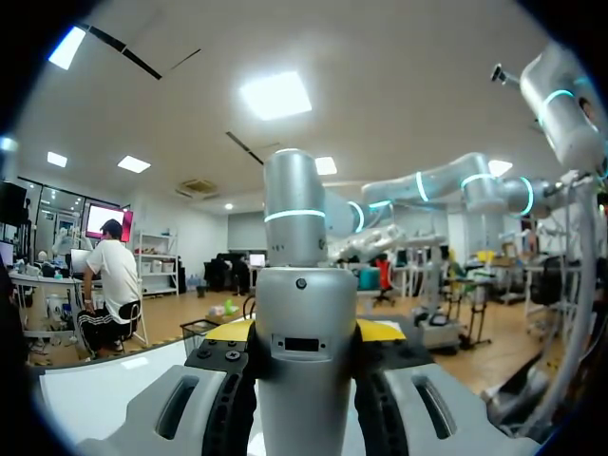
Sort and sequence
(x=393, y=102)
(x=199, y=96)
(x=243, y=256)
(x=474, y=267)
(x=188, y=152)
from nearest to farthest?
(x=199, y=96), (x=393, y=102), (x=188, y=152), (x=474, y=267), (x=243, y=256)

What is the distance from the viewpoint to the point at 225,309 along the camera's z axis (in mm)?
2575

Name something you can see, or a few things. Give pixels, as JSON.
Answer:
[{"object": "probe", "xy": [304, 370]}]

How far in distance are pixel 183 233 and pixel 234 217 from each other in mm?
1724

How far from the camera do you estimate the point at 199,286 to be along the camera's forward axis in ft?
14.185

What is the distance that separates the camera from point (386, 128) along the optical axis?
2.243m

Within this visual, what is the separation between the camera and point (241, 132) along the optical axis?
2.314 metres

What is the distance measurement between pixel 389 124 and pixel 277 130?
1456 mm

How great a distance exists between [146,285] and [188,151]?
319.5 centimetres

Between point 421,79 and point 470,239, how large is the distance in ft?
12.640

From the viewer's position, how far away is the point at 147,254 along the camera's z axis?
3.451 m

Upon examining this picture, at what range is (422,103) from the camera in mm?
1613

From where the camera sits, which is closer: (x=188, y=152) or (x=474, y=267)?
(x=188, y=152)

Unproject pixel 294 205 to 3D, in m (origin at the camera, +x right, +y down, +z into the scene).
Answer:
(-0.021, -0.044, 0.295)

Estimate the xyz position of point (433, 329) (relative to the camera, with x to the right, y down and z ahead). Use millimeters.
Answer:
(1220, 921, 1542)

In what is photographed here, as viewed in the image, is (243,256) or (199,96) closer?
(199,96)

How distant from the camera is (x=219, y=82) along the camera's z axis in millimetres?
1392

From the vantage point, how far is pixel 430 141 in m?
2.323
